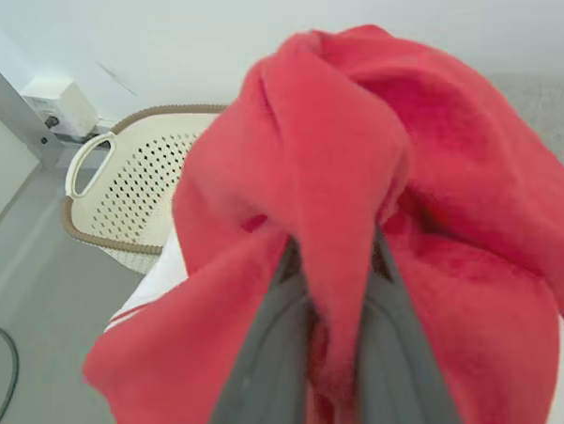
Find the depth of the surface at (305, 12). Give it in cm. 42.3 cm
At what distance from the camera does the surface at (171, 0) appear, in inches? 18.5 in
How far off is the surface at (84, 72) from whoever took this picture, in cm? 61.3 cm
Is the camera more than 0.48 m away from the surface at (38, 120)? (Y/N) Y
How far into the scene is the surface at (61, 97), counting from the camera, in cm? 64.6 cm
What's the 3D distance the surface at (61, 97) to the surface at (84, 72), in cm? 6.0 cm
